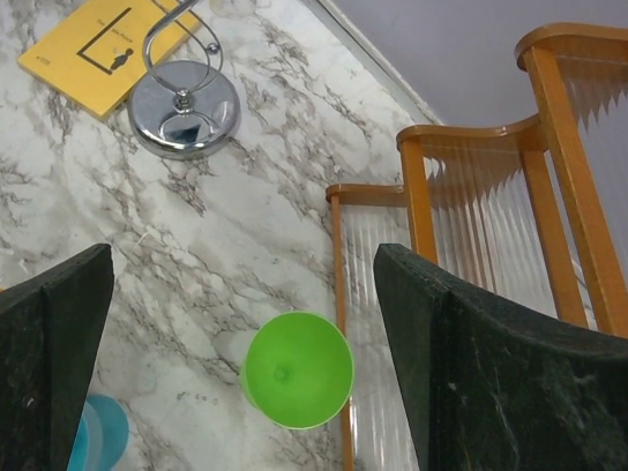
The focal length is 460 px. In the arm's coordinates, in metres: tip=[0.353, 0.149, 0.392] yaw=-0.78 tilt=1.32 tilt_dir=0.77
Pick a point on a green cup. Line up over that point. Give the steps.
Green cup: pixel (298, 366)
Spot straight below the gripper: (217, 363)
Error right in the picture ≈ 0.074 m
Error up in the picture ≈ -0.010 m
Picture right, in the arm's axes = (cos(yaw), sin(yaw)) = (cos(-0.78), sin(-0.78)) = (0.711, -0.703)
Picture up, in the arm's axes = (-sin(yaw), cos(yaw)) = (0.703, 0.711)
Move = error right × picture right + error up × picture up = 0.074 × (0.711, -0.703) + (-0.010) × (0.703, 0.711) = (0.046, -0.059) m
Target = tip + move = (0.353, 0.149) + (0.046, -0.059) = (0.399, 0.090) m
Length of the move = √(0.046² + (-0.059)²) = 0.075 m
Lined up already (within 0.02 m)? 0.075 ≥ 0.02, so no
